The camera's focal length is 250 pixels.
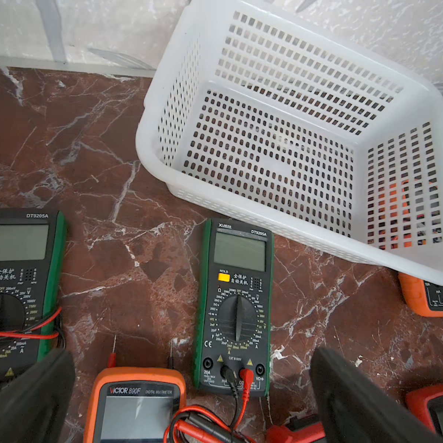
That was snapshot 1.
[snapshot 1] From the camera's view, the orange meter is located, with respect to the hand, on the left.
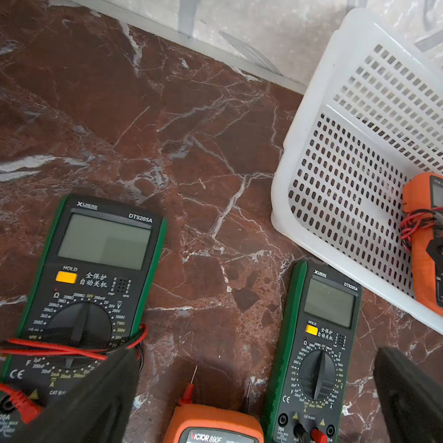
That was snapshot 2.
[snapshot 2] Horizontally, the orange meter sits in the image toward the right.
